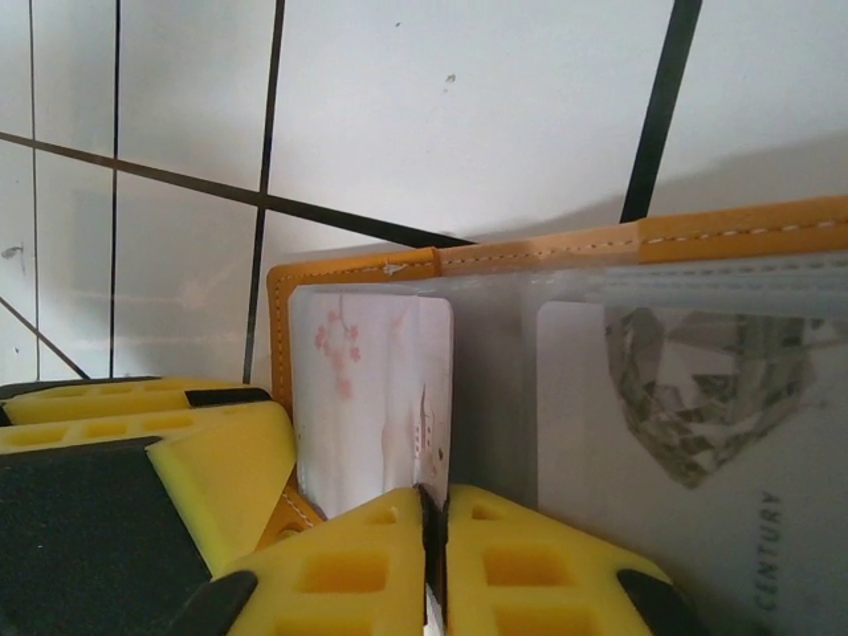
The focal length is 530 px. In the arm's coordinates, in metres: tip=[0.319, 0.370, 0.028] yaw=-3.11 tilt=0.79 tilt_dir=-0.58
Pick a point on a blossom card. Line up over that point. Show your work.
Blossom card: pixel (372, 399)
Spot straight below the gripper: (485, 490)
Error right in the image ≈ -0.016 m
Error up in the image ≈ 0.020 m
Image right, in the arm's axes = (cos(yaw), sin(yaw)) = (cos(-3.11), sin(-3.11)) = (-1.000, -0.032)
Image up, in the arm's axes = (-sin(yaw), cos(yaw)) = (0.032, -1.000)
Move = error right × image right + error up × image up = -0.016 × (-1.000, -0.032) + 0.020 × (0.032, -1.000) = (0.017, -0.019) m
New position = tip + move = (0.319, 0.370) + (0.017, -0.019) = (0.336, 0.351) m
Length of the move = √(0.017² + (-0.019)²) = 0.025 m
Already lined up (within 0.02 m)? 0.025 ≥ 0.02, so no
